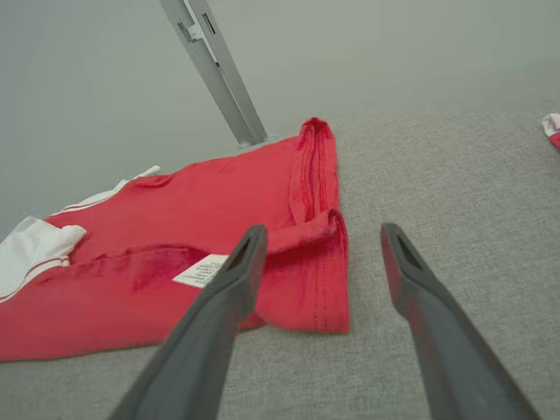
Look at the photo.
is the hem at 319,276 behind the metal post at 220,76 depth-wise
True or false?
false
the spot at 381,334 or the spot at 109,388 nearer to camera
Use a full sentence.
Depth-wise, of the spot at 381,334 and the spot at 109,388, the nearer is the spot at 381,334.
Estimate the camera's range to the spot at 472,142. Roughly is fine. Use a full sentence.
From where the picture was taken, the spot at 472,142 is about 0.23 metres away.
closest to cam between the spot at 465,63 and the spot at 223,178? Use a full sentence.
Of the spot at 465,63 and the spot at 223,178, the one in front from the camera's view is the spot at 223,178.
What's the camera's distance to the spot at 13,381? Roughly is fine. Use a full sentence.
The spot at 13,381 is at a depth of 0.23 metres.
